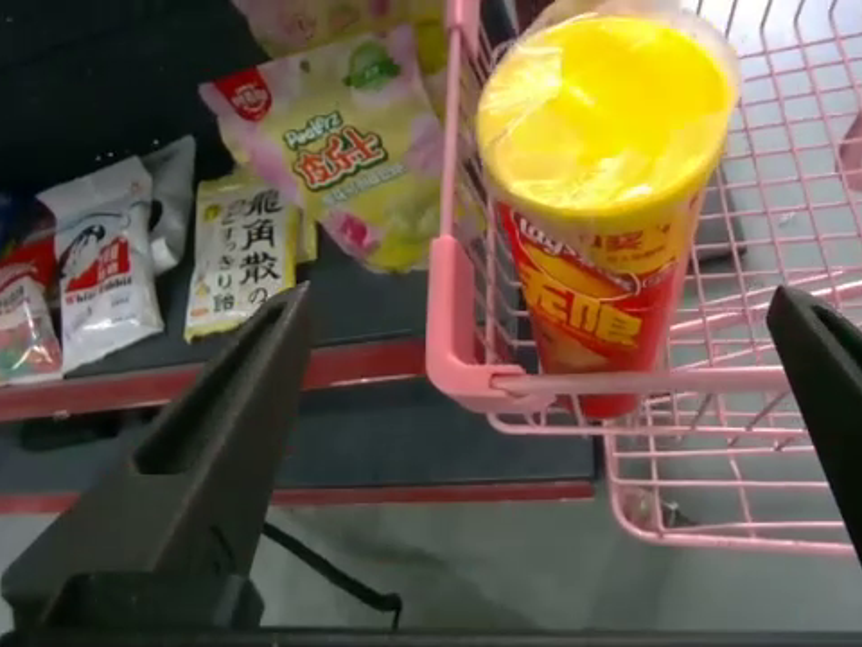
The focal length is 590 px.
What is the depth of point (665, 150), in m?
0.147
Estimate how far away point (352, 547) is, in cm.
100.0
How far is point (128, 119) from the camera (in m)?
0.687
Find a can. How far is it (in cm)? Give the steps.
Position in the image: (607, 101)
Endpoints: (496, 194), (703, 194)
Apparent size = 703 - 496 = 207 px
Real size ≈ 5.5 cm
Depth = focal length × real size / apparent size = 590 × 5.5 / 207 = 15.7 cm
